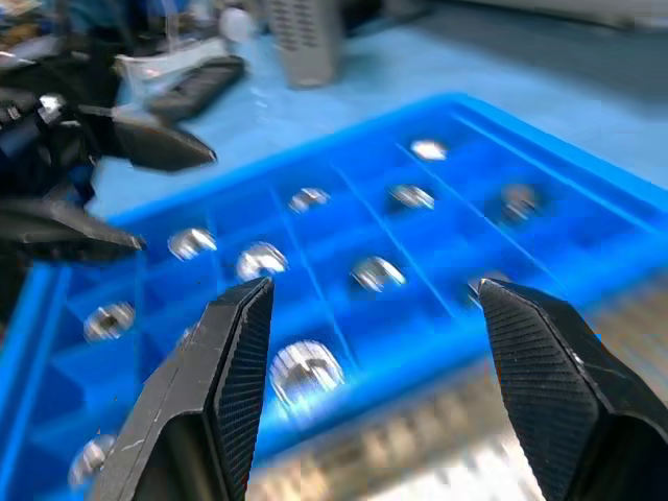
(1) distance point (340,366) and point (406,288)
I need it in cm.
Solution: My estimate is 5.9 centimeters.
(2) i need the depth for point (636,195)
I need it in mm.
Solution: Looks like 199 millimeters.
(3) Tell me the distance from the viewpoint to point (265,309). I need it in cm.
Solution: Its depth is about 9.4 centimeters.
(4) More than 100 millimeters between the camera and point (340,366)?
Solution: Yes.
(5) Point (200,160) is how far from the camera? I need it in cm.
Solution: Around 19.8 centimeters.
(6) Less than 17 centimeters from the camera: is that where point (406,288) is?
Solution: No.
